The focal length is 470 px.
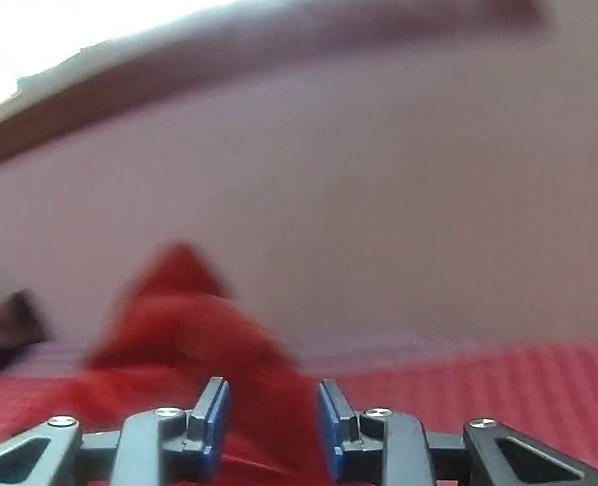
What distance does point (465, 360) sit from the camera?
0.472m

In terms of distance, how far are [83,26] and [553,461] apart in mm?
781

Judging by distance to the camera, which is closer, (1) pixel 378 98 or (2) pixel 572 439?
(2) pixel 572 439

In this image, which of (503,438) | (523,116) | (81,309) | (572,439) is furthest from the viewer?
(81,309)

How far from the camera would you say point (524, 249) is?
49.7cm

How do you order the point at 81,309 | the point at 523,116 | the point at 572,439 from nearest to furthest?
the point at 572,439 < the point at 523,116 < the point at 81,309

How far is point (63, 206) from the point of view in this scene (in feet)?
2.217

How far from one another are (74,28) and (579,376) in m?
0.807

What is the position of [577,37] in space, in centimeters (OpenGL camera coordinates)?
(30.2, 22.9, -43.3)

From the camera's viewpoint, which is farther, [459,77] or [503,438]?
[459,77]

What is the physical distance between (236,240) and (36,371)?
0.377 meters

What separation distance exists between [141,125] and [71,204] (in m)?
0.179

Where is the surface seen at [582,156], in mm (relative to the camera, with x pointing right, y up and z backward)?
(306, 98, -457)

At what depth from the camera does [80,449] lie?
0.079m

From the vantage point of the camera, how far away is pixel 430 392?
1.408 ft

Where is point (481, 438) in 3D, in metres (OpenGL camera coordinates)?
(0.035, -0.036, -0.082)

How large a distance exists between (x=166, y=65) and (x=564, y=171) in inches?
18.85

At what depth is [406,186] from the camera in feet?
1.701

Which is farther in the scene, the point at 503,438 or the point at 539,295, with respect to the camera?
the point at 539,295

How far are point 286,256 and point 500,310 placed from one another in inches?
10.25

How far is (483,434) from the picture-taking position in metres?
0.083

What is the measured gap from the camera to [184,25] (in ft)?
1.788

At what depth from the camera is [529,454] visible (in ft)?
0.246
